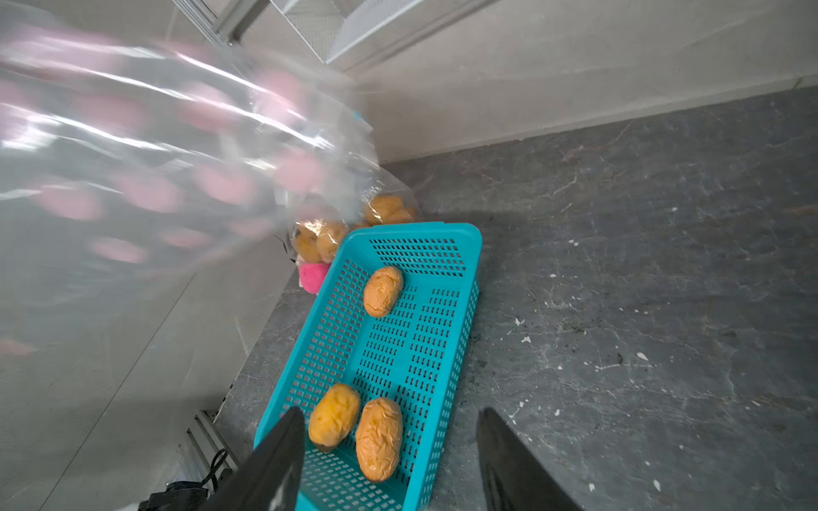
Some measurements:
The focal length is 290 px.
For a 1 inch opening, is the potato located at (x=379, y=437) narrow enough?
No
Compare the depth of the basket located at (x=396, y=355) and the potato located at (x=379, y=437); which is closer to the camera?
potato
